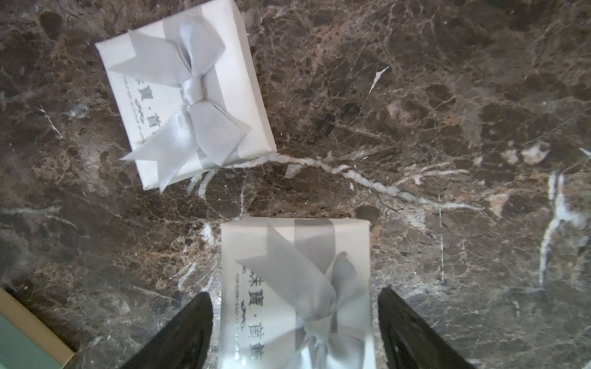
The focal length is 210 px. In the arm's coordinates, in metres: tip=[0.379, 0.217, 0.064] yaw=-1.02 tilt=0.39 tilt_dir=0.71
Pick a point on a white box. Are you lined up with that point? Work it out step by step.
White box: pixel (231, 83)
Where the gripper would land: (300, 253)
Offset right in the picture ≈ -0.033 m
Offset up in the picture ≈ 0.095 m
Picture right, in the arm's axes = (cos(yaw), sin(yaw)) = (cos(-1.02), sin(-1.02)) = (0.523, -0.852)
Picture up, in the arm's axes = (-sin(yaw), cos(yaw)) = (0.852, 0.523)
Move = offset right · picture right + offset up · picture up = -0.033 · (0.523, -0.852) + 0.095 · (0.852, 0.523) = (0.064, 0.078) m
Goal = tip + move = (0.379, 0.217) + (0.064, 0.078) = (0.443, 0.295) m
Distance to move = √(0.064² + 0.078²) = 0.101 m
Lined up (within 0.02 m)? 0.101 ≥ 0.02, so no
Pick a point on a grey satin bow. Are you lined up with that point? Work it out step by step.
Grey satin bow: pixel (169, 63)
Where the gripper would land: (300, 253)
Offset right in the picture ≈ -0.062 m
Offset up in the picture ≈ 0.102 m
Picture right, in the arm's axes = (cos(yaw), sin(yaw)) = (cos(-1.02), sin(-1.02)) = (0.523, -0.852)
Picture up, in the arm's axes = (-sin(yaw), cos(yaw)) = (0.852, 0.523)
Move = offset right · picture right + offset up · picture up = -0.062 · (0.523, -0.852) + 0.102 · (0.852, 0.523) = (0.054, 0.106) m
Goal = tip + move = (0.379, 0.217) + (0.054, 0.106) = (0.433, 0.323) m
Distance to move = √(0.054² + 0.106²) = 0.119 m
Lined up (within 0.02 m)? 0.119 ≥ 0.02, so no
